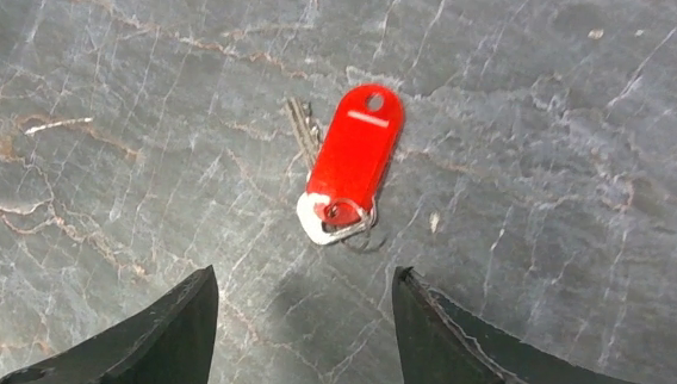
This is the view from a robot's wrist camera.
the depth at point 328,5 in millimeters? Tell me briefly.
The camera sees point 328,5 at a depth of 186 millimeters.

What distance separates point 262,100 from the camera in millimeters? Tell me briefly.
Point 262,100 appears at a camera distance of 186 millimeters.

Depth of point 502,276 from the viewer in millimeters? Tell me briefly.
From the lens, point 502,276 is about 157 millimeters away.

Would point 545,116 be more than 300 millimeters from the camera in this shot?
no

Distance from camera to point 390,196: does it exceed 70 millimeters?
yes

How far is point 42,152 from me, looking through this camera in millimeters? Tell me briefly.
Looking through the camera, point 42,152 is about 206 millimeters away.

Depth of point 482,365 from the viewer in millimeters? Tell me briefly.
The scene depth at point 482,365 is 79 millimeters.

